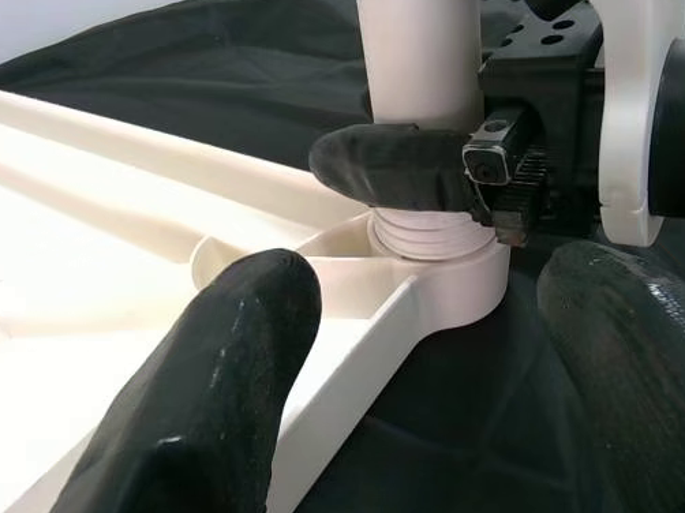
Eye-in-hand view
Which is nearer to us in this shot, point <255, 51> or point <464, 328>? Point <464, 328>.
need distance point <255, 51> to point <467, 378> Around 0.342 m.
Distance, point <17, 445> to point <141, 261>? Around 0.087 m.
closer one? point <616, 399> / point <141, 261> Point <616, 399>.
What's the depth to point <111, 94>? Around 0.395 m.
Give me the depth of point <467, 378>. Around 0.178 m.
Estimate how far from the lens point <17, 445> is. Around 0.190 m.
